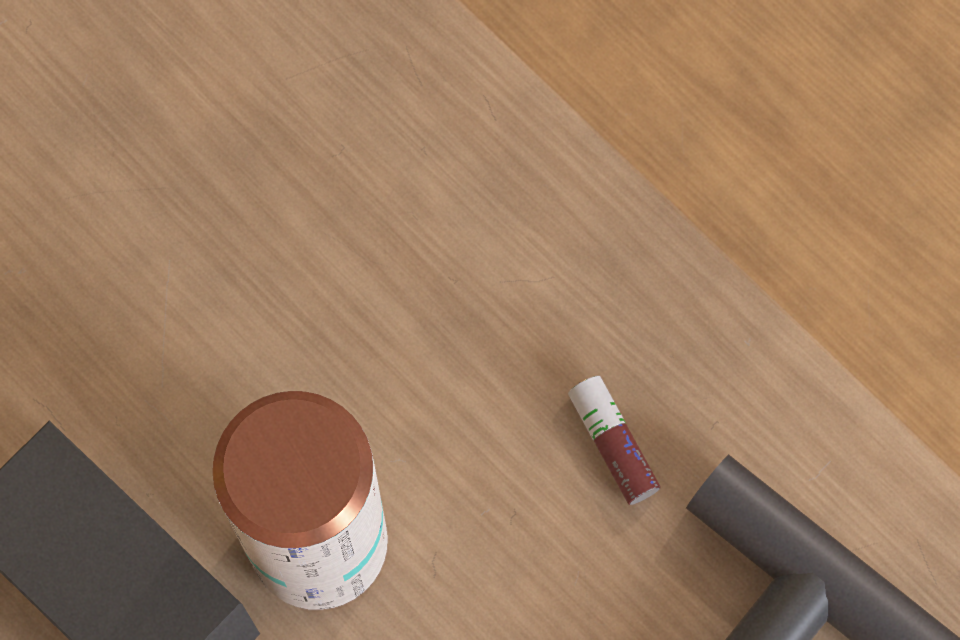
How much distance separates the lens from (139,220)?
0.903 m

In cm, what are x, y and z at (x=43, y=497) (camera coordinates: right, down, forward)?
(-15.5, 6.3, 79.8)

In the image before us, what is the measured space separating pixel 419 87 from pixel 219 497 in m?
0.246

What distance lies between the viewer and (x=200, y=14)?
92.8 cm

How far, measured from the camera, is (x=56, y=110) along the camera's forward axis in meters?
0.916

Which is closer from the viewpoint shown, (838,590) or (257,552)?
(257,552)

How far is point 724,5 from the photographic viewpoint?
6.278 feet

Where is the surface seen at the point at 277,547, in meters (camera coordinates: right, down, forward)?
(-0.066, 0.074, 0.735)

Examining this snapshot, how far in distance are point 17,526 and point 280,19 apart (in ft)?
0.824

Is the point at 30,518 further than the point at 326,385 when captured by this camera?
No

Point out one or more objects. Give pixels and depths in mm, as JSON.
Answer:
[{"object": "battery", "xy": [614, 440], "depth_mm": 863}]

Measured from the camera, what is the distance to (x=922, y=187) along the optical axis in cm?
186.7

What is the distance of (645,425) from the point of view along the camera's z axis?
2.885 ft

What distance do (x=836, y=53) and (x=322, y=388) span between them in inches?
43.70

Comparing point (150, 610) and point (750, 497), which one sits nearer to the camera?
point (150, 610)

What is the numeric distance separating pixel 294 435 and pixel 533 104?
0.233 meters

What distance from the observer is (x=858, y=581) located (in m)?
0.835

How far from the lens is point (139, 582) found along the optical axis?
2.591 feet
